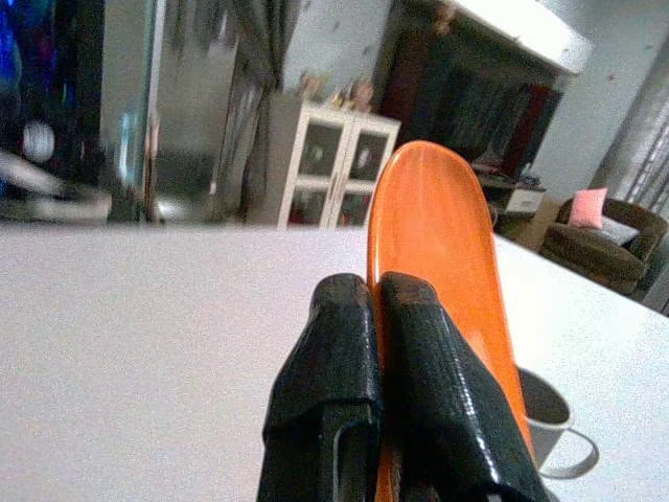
### How far back from the lens is point column 433, row 319 (inches)? Leave out the unit.
2.8

### How far back from the lens is point column 410, row 238 (inches)? Leave out the unit.
6.2

### How far back from the lens is point column 404, row 304 (inches)? Leave out the unit.
3.1

